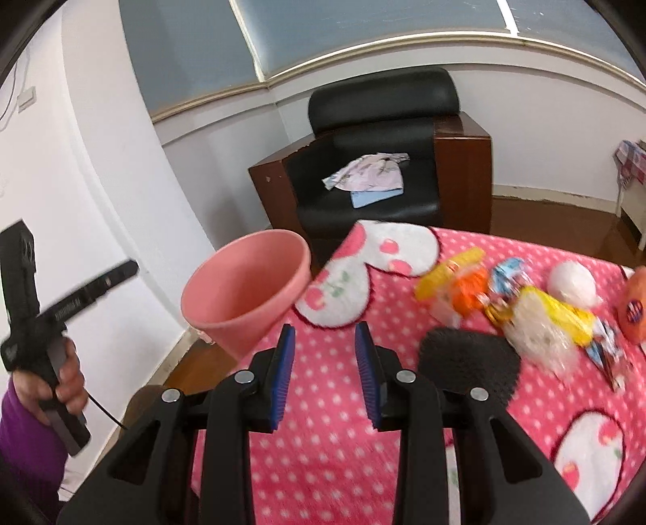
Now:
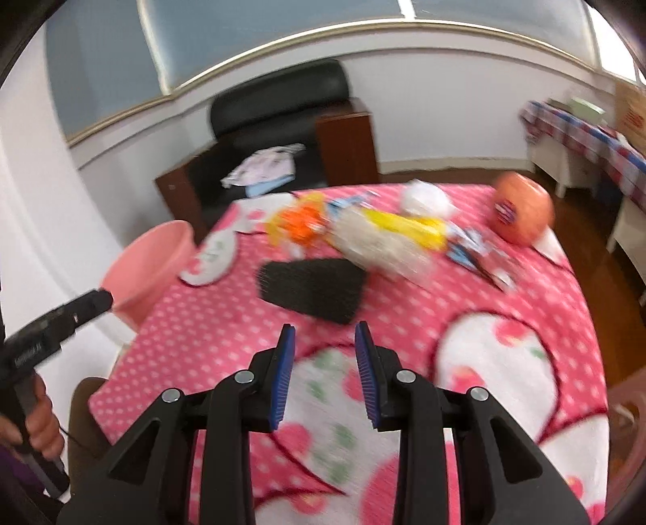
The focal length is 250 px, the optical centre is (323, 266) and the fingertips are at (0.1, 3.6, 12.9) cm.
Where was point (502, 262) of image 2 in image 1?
[623, 366]
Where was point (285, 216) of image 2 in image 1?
[455, 281]
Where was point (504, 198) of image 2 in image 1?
[637, 297]
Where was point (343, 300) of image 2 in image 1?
[497, 385]
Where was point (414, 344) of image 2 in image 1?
[544, 439]
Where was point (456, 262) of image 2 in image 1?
[590, 357]
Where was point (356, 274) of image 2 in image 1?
[511, 359]
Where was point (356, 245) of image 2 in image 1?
[530, 340]
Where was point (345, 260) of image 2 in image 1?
[503, 341]
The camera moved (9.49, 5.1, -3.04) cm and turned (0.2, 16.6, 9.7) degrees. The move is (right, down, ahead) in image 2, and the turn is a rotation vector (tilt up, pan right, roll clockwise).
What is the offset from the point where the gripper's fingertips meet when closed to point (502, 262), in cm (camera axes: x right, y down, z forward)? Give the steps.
Same point in image 1: (623, 366)
Lens distortion: too large to triangulate
Depth ≈ 17.9 cm
Right of the camera ≈ 15.9 cm
Down from the camera ≈ -0.4 cm
From the fingertips = (right, down, depth) - fingertips = (15.9, -0.4, 17.9) - (0.1, 3.6, 12.9) = (15.8, -4.0, 5.0) cm
Would the fingertips close on that exact spot? no
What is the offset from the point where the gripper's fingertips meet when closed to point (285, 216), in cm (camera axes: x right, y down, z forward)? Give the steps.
Same point in image 1: (455, 281)
Lens distortion: too large to triangulate
Depth ≈ 25.5 cm
Right of the camera ≈ -3.9 cm
Down from the camera ≈ -5.3 cm
From the fingertips = (right, down, depth) - fingertips = (-3.9, -5.3, 25.5) - (0.1, 3.6, 12.9) = (-4.0, -8.9, 12.6) cm
Would the fingertips close on that exact spot? no
